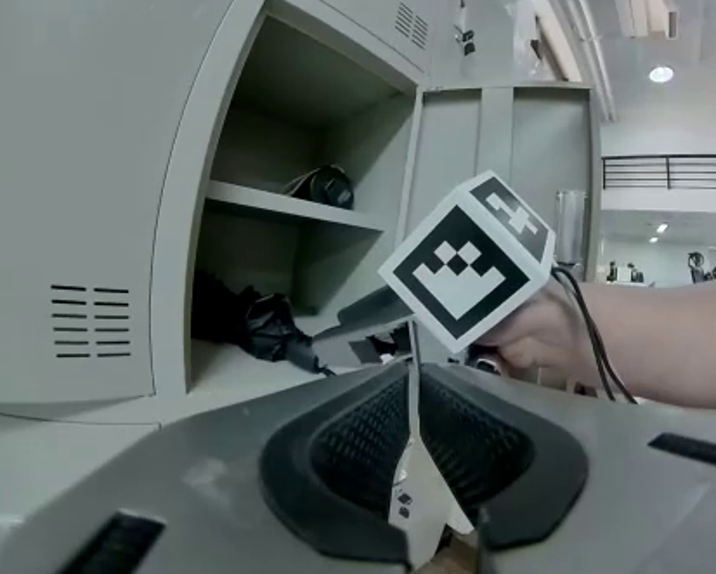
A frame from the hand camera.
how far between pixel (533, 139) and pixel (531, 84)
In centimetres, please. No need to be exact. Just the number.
8
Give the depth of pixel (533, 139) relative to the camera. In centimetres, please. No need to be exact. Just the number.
25
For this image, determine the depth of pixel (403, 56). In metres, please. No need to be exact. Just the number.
0.28
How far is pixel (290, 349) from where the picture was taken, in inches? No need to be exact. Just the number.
13
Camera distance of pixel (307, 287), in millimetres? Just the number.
637
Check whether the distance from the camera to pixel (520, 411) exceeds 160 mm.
no
